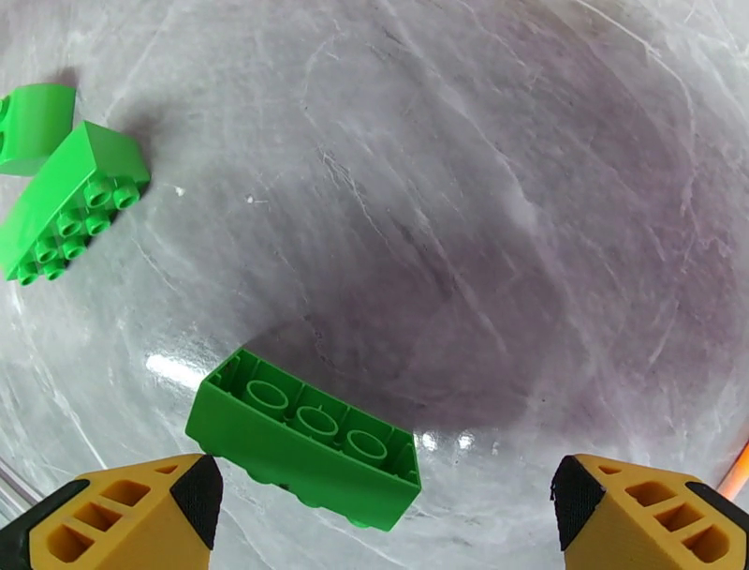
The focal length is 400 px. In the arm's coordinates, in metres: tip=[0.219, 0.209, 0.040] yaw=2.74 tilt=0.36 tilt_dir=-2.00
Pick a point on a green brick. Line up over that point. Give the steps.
Green brick: at (295, 438)
Going straight down, the gripper lands at: (393, 477)
Offset right in the image ≈ -0.024 m
Offset up in the image ≈ 0.013 m
Image right, in the arm's axes = (cos(yaw), sin(yaw)) = (cos(2.74), sin(2.74)) = (-0.920, 0.391)
Image up, in the arm's axes = (-sin(yaw), cos(yaw)) = (-0.391, -0.920)
Move = offset right × image right + offset up × image up = -0.024 × (-0.920, 0.391) + 0.013 × (-0.391, -0.920) = (0.017, -0.021) m
New position = tip + move = (0.219, 0.209) + (0.017, -0.021) = (0.236, 0.188) m
Length of the move = √(0.017² + (-0.021)²) = 0.027 m
Lined up before moving (within 0.02 m)? 0.027 ≥ 0.02, so no
